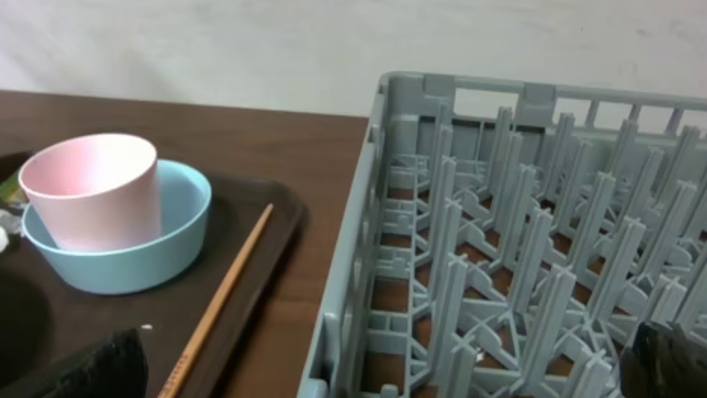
### What's the distance to pixel (x=412, y=324) from the camera position?
A. 30.7 centimetres B. 106.8 centimetres C. 57.3 centimetres D. 199.0 centimetres
A

### which is nearer, pixel (x=321, y=291) or pixel (x=347, y=83)
A. pixel (x=321, y=291) B. pixel (x=347, y=83)
A

### How far is pixel (x=127, y=94) from me, looking through this camera?
A. 62.9 centimetres B. 39.9 centimetres
A

### Looking at this photo, what's the depth of pixel (x=642, y=211)?
A. 38.5 centimetres B. 70.3 centimetres
A

### Pixel (x=491, y=347) is how far from the camera?
A. 46.5 centimetres B. 28.5 centimetres
B

